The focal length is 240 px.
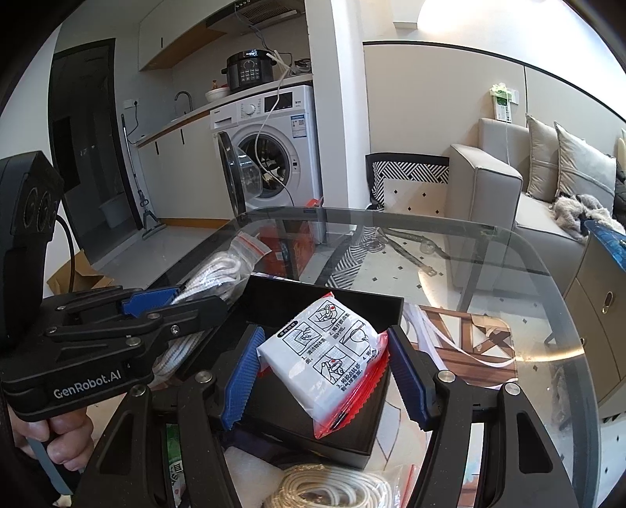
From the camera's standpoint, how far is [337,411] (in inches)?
3.39

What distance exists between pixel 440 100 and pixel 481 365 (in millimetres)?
1489

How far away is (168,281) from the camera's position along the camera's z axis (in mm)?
369

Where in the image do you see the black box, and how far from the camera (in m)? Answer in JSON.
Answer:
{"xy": [352, 297], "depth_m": 0.188}

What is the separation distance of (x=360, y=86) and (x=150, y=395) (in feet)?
4.88

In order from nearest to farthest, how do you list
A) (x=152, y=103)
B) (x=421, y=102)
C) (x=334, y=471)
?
(x=334, y=471) → (x=421, y=102) → (x=152, y=103)

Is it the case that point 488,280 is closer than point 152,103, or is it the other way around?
point 488,280

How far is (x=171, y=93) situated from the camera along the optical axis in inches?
59.49

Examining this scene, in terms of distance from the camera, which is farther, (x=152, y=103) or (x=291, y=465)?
(x=152, y=103)

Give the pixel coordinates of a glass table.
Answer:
(509, 274)

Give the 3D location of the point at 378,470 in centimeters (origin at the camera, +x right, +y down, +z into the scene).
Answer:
(3.9, 14.8, 12.8)

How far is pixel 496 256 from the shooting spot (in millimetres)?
351

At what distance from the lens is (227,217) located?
1582 millimetres

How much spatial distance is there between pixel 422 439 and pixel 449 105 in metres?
1.57

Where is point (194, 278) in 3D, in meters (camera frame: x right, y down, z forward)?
(-0.078, 0.005, 0.129)

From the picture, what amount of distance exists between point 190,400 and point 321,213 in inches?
20.26

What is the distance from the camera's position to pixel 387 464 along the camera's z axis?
0.13 m

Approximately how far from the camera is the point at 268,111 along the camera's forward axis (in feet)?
3.01

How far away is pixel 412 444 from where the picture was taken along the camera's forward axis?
5.55 inches
